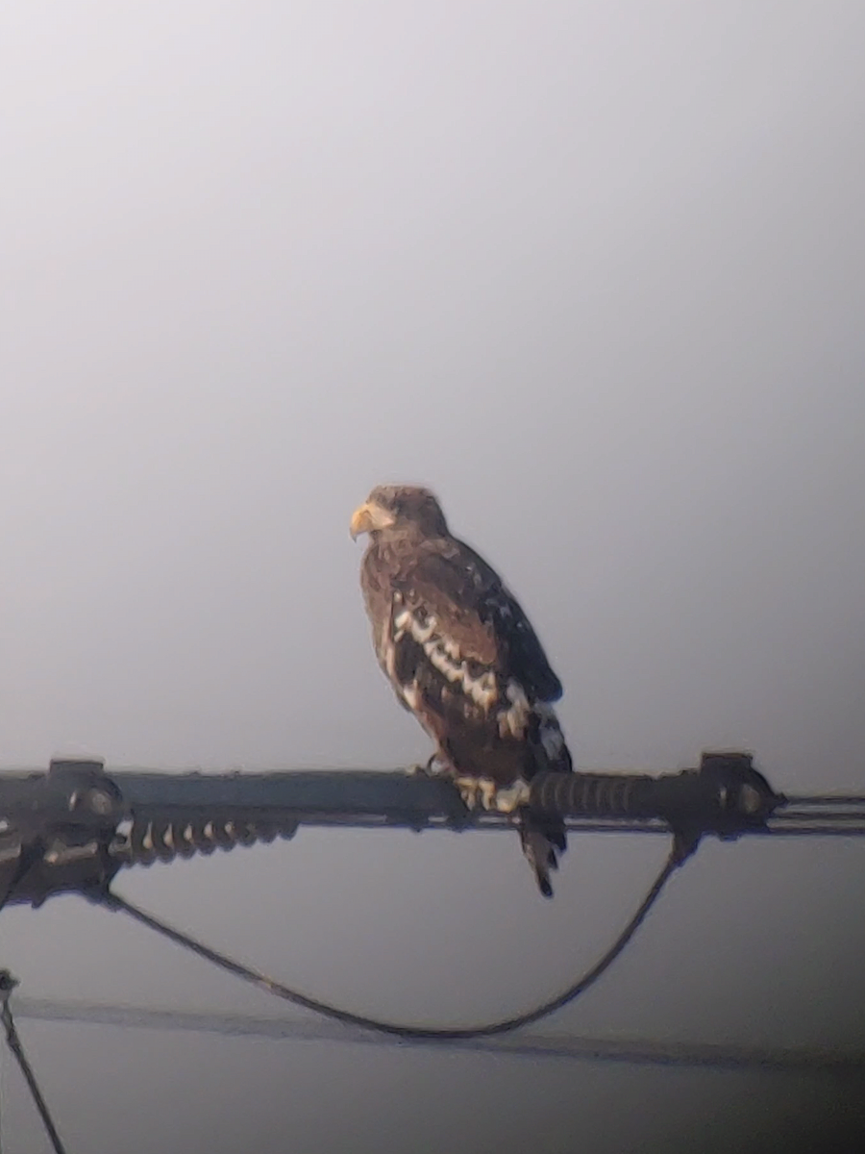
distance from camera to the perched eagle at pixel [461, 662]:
125 in
